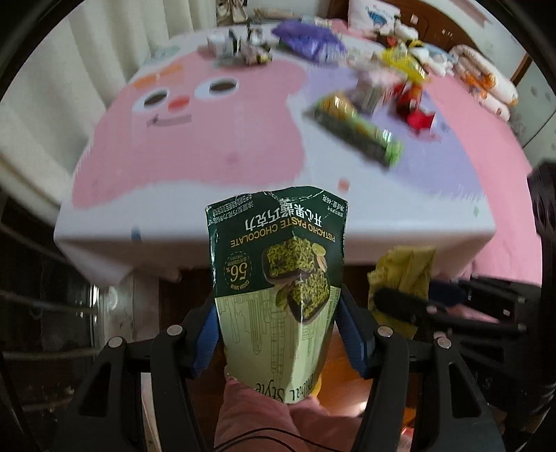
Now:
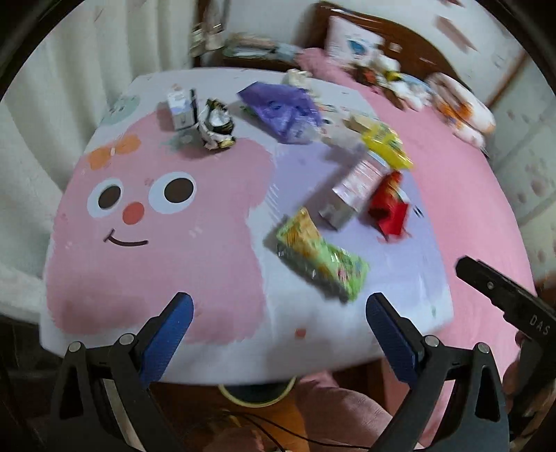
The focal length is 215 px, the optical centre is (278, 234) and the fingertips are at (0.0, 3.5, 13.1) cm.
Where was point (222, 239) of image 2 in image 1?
[264, 110]
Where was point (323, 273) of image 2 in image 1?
[359, 133]
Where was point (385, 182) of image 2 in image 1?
[408, 91]
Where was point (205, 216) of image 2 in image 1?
[249, 99]
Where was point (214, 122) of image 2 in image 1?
[254, 40]
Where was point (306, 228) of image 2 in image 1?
[340, 100]
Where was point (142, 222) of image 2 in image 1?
[187, 107]
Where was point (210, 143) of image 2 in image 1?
[251, 55]
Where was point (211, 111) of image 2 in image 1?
[250, 34]
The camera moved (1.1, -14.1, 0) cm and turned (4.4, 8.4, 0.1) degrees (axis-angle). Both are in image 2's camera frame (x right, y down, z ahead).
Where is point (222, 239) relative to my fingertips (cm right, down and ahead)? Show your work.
Same point in image 1: (264, 110)
Lens distortion: too large to triangulate
Estimated depth: about 24.2 cm
Right of the camera: about -6.5 cm
Down from the camera: about 0.5 cm
From the fingertips = (right, down, depth) - fingertips = (-6.5, 0.5, 24.2) - (0.0, 3.5, 13.1) = (-6.5, -3.0, 11.1) cm
Between the fingers? no
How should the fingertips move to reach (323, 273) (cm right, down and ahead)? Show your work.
Same point in image 1: (359, 133)
Lens distortion: too large to triangulate
Estimated depth: about 23.0 cm
Right of the camera: about 4.9 cm
Down from the camera: about 4.3 cm
From the fingertips = (right, down, depth) - fingertips = (4.9, 4.3, 23.0) - (0.0, 3.5, 13.1) = (4.9, 0.8, 9.9) cm
Between the fingers? no
